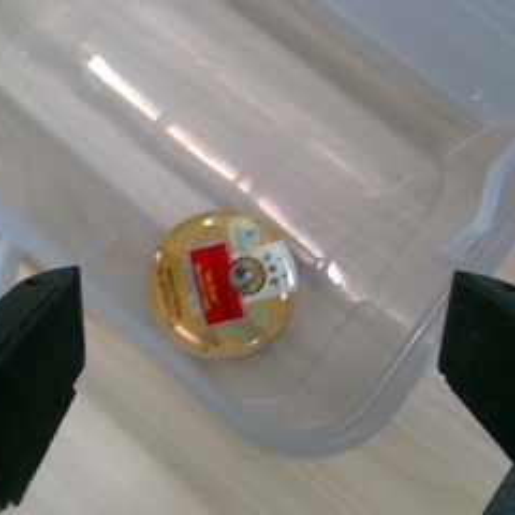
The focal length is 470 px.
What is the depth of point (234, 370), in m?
0.24
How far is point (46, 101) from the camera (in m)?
0.26
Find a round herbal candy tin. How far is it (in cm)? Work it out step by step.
Pixel: (224, 265)
Edge pixels: (149, 284), (295, 284)
Apparent size = 295 - 149 = 146 px
Actual size ~ 6.8 cm
Distance = focal length * actual size / apparent size = 470 * 6.8 / 146 = 21.9 cm
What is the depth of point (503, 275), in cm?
25.2
